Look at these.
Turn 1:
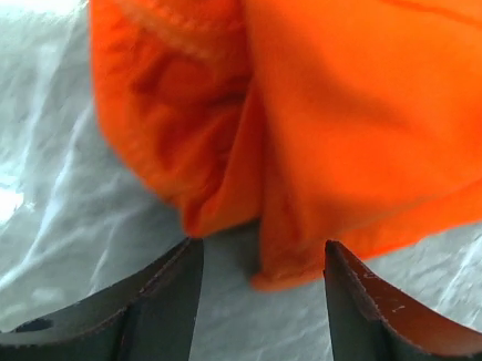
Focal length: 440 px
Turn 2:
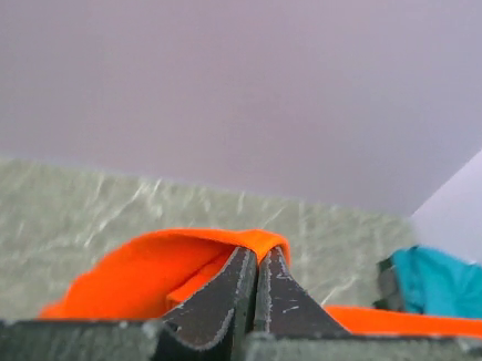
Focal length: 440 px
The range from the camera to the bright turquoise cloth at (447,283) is 0.850 metres.
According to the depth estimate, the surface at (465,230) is 0.980 metres from the camera.
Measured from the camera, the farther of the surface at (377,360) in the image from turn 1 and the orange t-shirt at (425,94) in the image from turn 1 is the orange t-shirt at (425,94) in the image from turn 1.
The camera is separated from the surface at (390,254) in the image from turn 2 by 1.001 metres.
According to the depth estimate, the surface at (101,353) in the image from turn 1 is 0.069 metres from the camera.
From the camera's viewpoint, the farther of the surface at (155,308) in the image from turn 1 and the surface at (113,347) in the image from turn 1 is the surface at (155,308) in the image from turn 1.
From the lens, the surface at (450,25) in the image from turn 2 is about 0.709 metres away.
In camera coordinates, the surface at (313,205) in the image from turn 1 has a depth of 0.123 metres.
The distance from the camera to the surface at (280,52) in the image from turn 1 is 0.112 metres.
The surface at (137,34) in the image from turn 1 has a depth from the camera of 0.120 metres.
